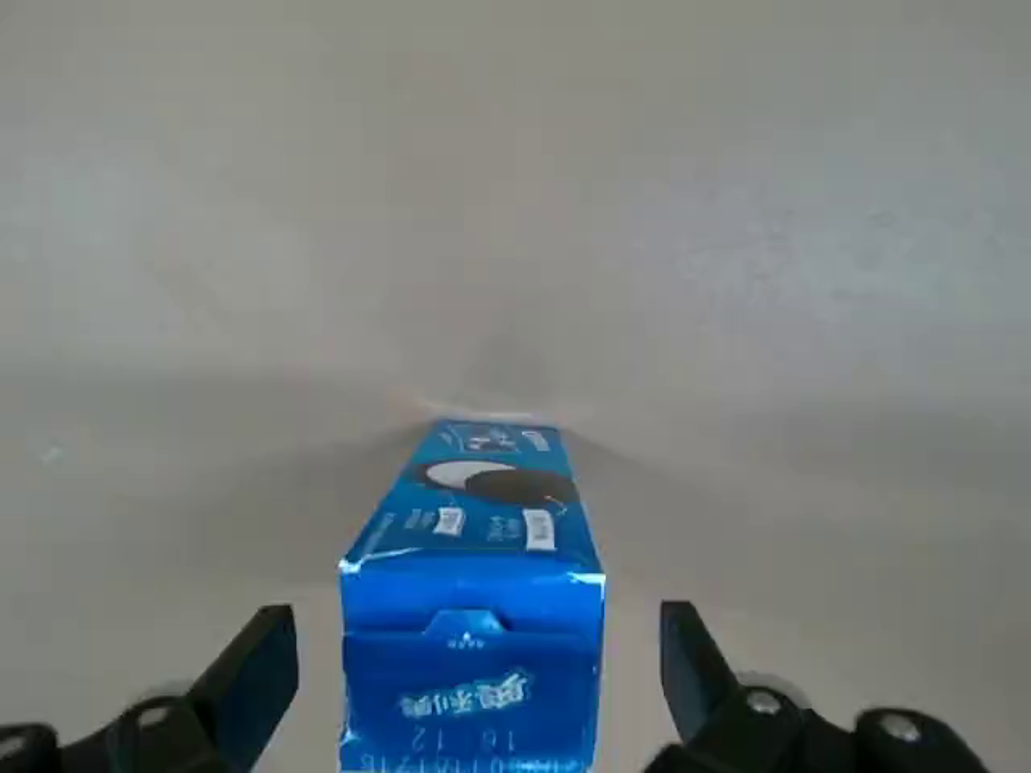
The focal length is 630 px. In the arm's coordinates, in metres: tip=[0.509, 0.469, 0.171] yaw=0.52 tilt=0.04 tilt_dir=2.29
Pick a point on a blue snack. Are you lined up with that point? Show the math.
Blue snack: at (472, 630)
Spot straight below the gripper: (483, 607)
Error right in the image ≈ -0.001 m
Error up in the image ≈ 0.000 m
Image right, in the arm's axes = (cos(yaw), sin(yaw)) = (cos(0.52), sin(0.52)) = (0.868, 0.497)
Image up, in the arm's axes = (-sin(yaw), cos(yaw)) = (-0.497, 0.868)
Move = error right × image right + error up × image up = -0.001 × (0.868, 0.497) + 0.000 × (-0.497, 0.868) = (-0.001, 0.000) m
New position = tip + move = (0.509, 0.469) + (-0.001, 0.000) = (0.508, 0.469) m
Distance to move = √((-0.001)² + 0.000²) = 0.001 m
Lined up (within 0.02 m)? 0.001 < 0.02, so yes
